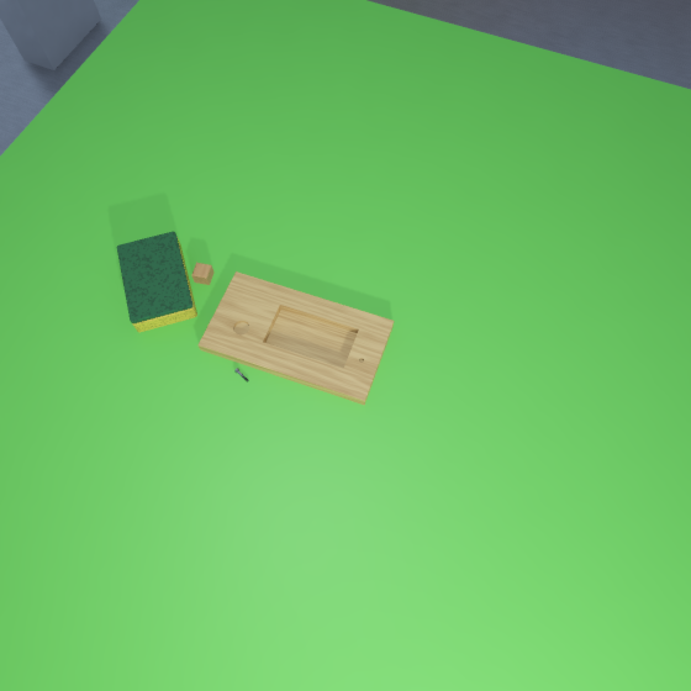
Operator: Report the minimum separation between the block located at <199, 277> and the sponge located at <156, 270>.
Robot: approximately 0.5 centimetres
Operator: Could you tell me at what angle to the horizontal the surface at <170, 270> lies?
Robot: approximately 0°
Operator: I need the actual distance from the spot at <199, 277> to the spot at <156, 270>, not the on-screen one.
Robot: approximately 4.6 centimetres
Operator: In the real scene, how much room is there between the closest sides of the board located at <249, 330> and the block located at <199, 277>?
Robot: approximately 2.5 centimetres
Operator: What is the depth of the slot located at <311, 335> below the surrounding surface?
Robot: approximately 1.1 centimetres
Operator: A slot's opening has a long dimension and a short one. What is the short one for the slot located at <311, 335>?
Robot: approximately 4.8 centimetres
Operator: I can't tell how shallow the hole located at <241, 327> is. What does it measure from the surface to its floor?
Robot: approximately 0.5 centimetres
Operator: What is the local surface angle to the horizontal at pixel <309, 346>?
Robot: approximately 0°
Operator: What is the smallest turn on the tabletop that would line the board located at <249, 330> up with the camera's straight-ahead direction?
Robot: approximately 70°
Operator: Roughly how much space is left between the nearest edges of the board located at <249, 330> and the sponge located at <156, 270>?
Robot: approximately 2.1 centimetres
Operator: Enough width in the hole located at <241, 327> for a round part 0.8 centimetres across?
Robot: yes
